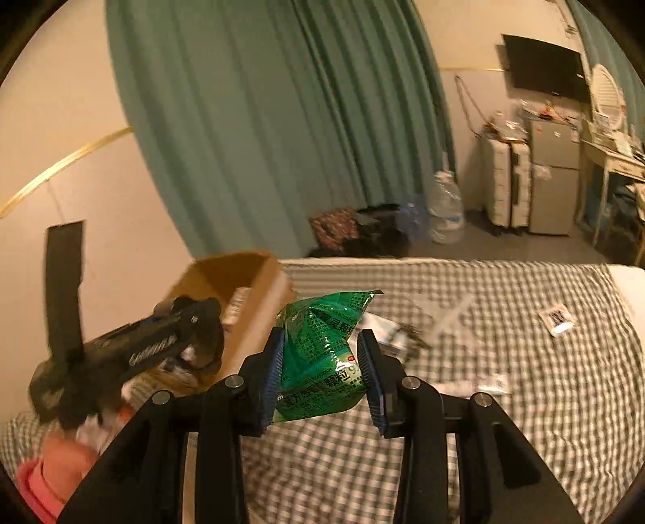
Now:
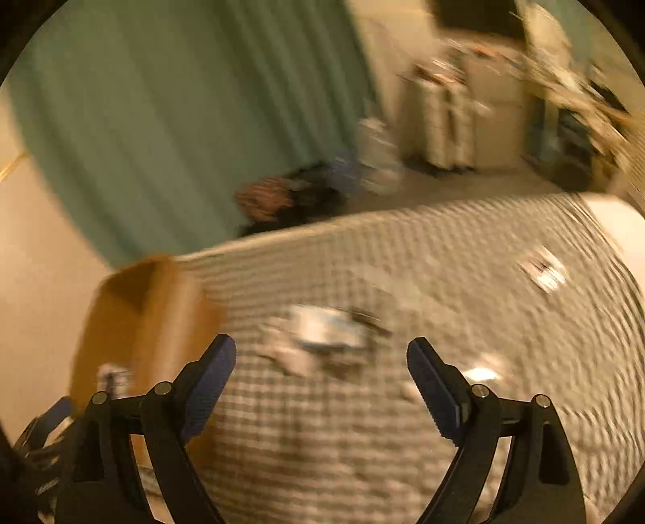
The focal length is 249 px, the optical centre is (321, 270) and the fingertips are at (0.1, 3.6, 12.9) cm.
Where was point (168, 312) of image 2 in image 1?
[266, 297]
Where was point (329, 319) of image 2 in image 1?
[387, 327]
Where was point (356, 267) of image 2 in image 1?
[410, 294]
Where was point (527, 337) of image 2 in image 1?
[532, 369]
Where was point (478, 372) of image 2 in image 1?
[488, 387]
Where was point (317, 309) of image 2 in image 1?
[379, 318]
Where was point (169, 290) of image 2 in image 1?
[270, 281]
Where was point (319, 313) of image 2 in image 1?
[380, 321]
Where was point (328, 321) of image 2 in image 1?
[386, 328]
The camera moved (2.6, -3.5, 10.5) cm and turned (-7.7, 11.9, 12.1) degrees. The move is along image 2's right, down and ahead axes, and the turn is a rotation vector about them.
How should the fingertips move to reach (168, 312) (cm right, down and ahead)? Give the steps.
Match in image 1: (266, 297)
Lens distortion: too large to triangulate
Depth by eye: about 26.8 cm
Right of the camera: about -19.3 cm
Down from the camera: about 5.3 cm
Offset = (right, down, depth) - fingertips = (-19.3, 5.3, 26.8) - (0.1, 3.6, 12.9) = (-19.4, 1.7, 13.9) cm
If I closed now, would that point be between the fingertips? no
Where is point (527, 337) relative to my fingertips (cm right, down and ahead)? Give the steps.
Match in image 1: (532, 369)
Lens distortion: too large to triangulate
Depth by eye: about 20.9 cm
Right of the camera: about 24.2 cm
Down from the camera: about 7.9 cm
Offset = (right, down, depth) - fingertips = (24.2, 7.9, 20.9) - (0.1, 3.6, 12.9) = (24.1, 4.3, 8.0) cm
If I closed now, would that point be between the fingertips? no
